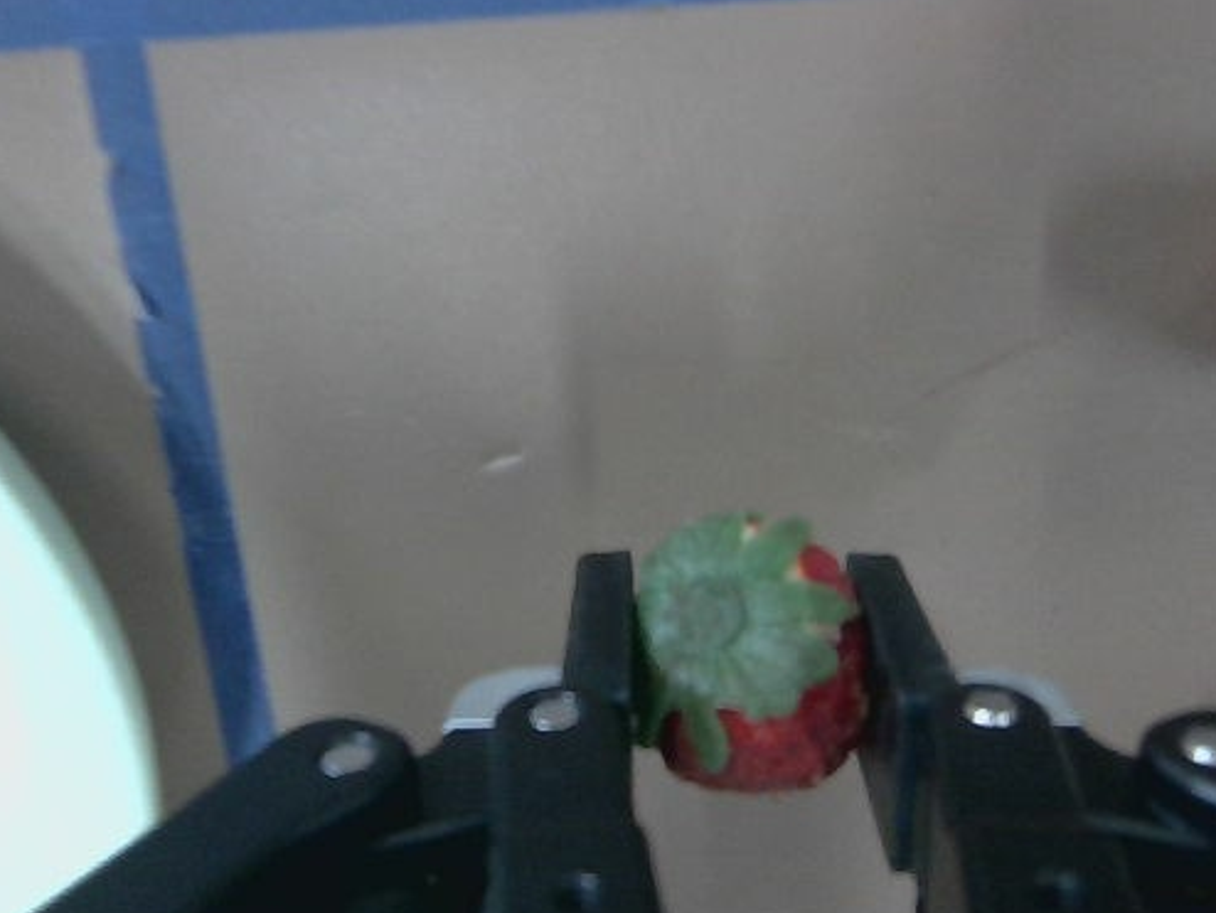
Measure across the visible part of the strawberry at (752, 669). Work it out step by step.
True size ≈ 3.4 cm
Endpoints: (749, 514), (756, 792)
Size in the image = √((756 − 749)² + (792 − 514)²) = 278 px
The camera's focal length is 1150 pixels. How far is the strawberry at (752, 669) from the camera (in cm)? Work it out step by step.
Depth = focal length × true size / size in the image = 1150 × 3.4 / 278 = 14.1 cm
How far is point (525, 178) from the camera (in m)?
0.173
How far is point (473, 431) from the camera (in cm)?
18.6
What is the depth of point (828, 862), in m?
0.209
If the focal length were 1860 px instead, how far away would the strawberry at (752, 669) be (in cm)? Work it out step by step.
Depth = focal length × true size / size in the image = 1860 × 3.4 / 278 = 22.7 cm
